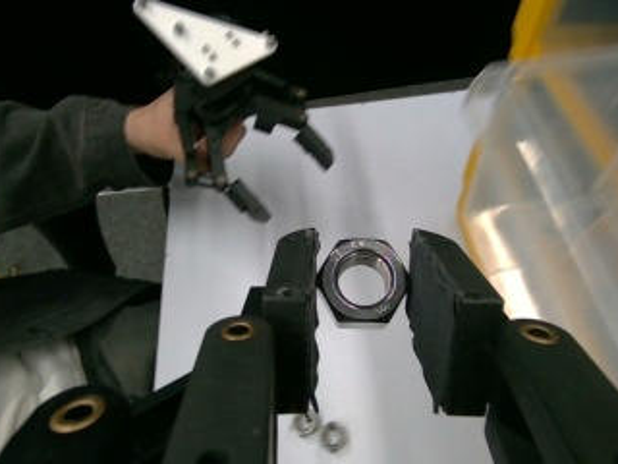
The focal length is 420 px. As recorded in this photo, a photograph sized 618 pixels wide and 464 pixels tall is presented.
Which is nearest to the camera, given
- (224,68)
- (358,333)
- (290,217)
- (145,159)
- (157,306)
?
(224,68)

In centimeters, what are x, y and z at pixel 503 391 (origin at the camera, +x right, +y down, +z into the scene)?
(3.1, 2.5, 6.5)

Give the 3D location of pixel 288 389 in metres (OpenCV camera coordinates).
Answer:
(-0.003, 0.027, 0.073)

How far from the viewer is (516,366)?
5.9cm

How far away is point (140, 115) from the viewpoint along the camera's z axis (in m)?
0.398

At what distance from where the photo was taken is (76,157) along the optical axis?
419mm

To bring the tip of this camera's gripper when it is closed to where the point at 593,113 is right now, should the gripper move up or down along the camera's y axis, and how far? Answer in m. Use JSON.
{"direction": "up", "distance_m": 0.072}

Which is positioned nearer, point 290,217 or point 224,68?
point 224,68

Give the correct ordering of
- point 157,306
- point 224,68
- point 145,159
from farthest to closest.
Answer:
point 157,306, point 145,159, point 224,68

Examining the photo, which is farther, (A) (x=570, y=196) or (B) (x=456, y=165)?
(B) (x=456, y=165)

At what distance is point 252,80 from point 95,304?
343 mm

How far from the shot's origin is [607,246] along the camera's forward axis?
225mm

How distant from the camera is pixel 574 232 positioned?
253 millimetres

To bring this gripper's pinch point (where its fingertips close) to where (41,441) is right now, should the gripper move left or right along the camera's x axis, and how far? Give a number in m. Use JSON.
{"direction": "left", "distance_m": 0.043}

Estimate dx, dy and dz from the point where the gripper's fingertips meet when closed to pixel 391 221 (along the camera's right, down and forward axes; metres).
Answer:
(0.079, -0.018, 0.353)

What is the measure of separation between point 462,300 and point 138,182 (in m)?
0.430

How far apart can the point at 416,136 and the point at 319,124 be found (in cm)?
12.6

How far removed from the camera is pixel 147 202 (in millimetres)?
1311

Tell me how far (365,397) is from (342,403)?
0.021 m

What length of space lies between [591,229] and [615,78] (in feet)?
0.270

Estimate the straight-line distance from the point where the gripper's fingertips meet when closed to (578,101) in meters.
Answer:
0.205

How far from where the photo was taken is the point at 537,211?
0.292 meters

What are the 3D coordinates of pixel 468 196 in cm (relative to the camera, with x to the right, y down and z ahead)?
(15.4, -3.4, 40.0)

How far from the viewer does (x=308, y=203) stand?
0.485 metres

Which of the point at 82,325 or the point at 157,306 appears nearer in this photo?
the point at 82,325

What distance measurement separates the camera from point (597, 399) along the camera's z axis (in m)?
0.050

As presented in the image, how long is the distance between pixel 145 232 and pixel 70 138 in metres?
0.874
